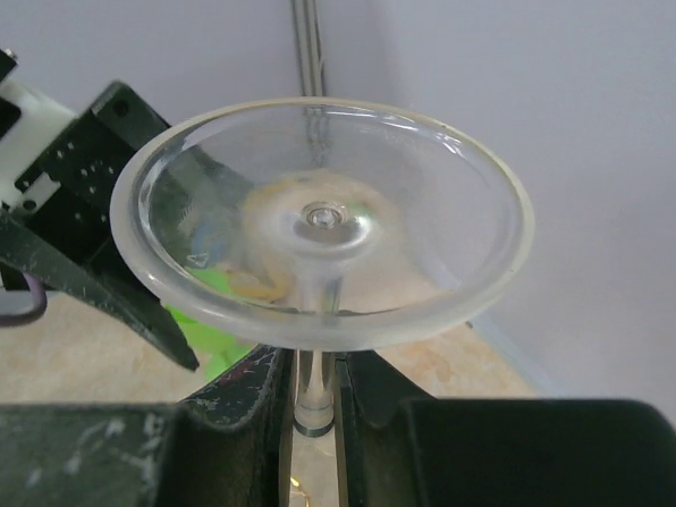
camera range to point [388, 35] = 61 cm
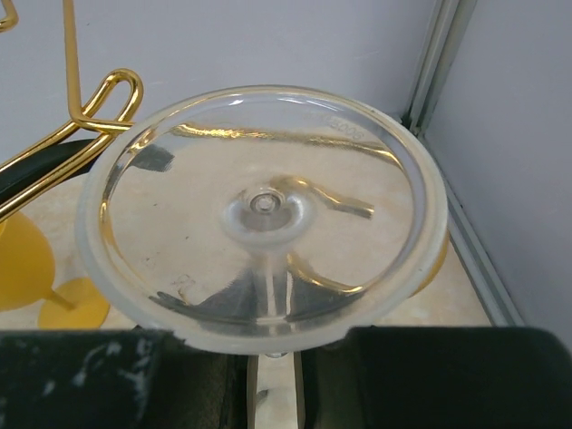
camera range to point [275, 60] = 46 cm
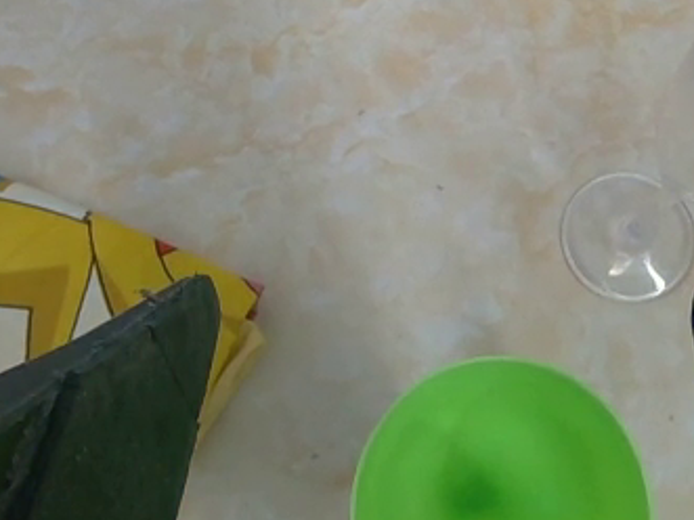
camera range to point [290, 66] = 44 cm
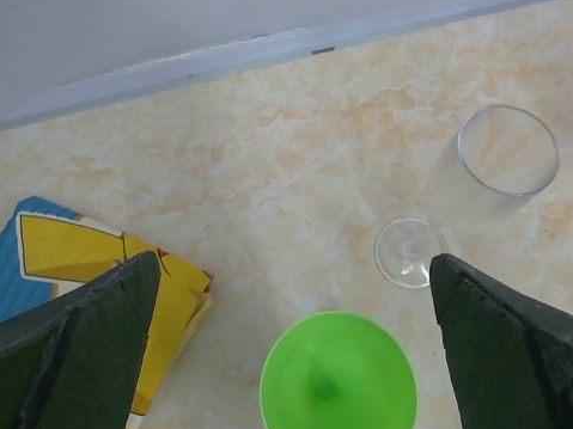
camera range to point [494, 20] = 53 cm
